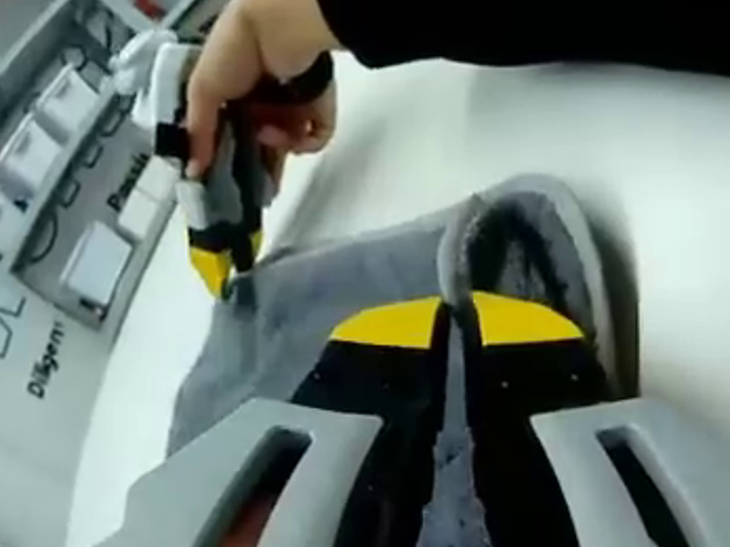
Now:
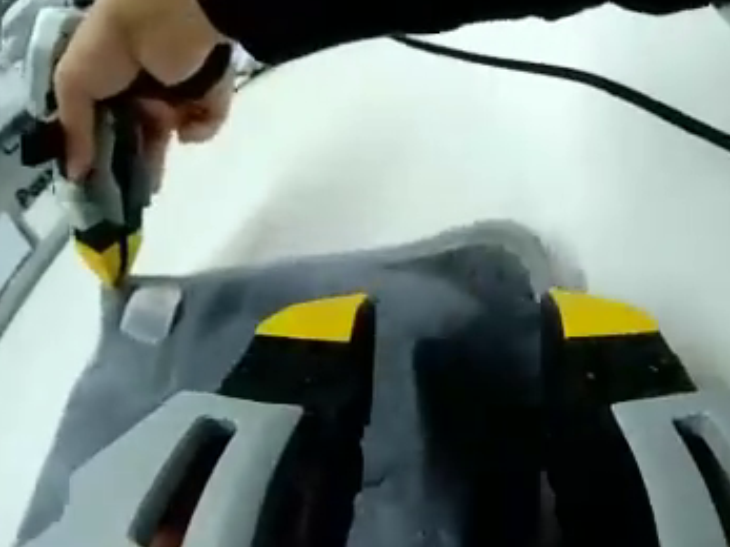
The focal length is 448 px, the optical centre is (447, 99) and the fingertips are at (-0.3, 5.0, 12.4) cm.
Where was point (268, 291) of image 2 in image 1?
[345, 277]
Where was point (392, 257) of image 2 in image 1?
[445, 223]
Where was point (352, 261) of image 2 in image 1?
[414, 233]
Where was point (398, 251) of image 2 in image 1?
[451, 215]
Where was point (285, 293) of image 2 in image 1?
[359, 282]
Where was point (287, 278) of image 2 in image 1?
[357, 257]
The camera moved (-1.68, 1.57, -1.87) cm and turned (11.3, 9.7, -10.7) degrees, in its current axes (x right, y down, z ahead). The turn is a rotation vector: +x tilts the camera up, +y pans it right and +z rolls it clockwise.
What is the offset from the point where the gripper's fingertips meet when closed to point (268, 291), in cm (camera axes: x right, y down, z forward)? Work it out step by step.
Match in image 1: (345, 277)
Lens distortion: too large to triangulate
Estimated depth ≈ 20.3 cm
Right of the camera ≈ -9.3 cm
Down from the camera ≈ 9.9 cm
Offset = (right, down, depth) − fingertips = (-9.3, 9.9, 20.3) − (-0.3, 5.0, 12.4) = (-9.0, 4.9, 7.9) cm
Between the fingers? no
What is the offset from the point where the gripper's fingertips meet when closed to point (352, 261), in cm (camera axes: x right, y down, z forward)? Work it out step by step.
Match in image 1: (414, 233)
Lens distortion: too large to triangulate
Estimated depth ≈ 19.2 cm
Right of the camera ≈ -4.3 cm
Down from the camera ≈ 7.4 cm
Offset = (right, down, depth) − fingertips = (-4.3, 7.4, 19.2) − (-0.3, 5.0, 12.4) = (-4.0, 2.4, 6.8) cm
Between the fingers? no
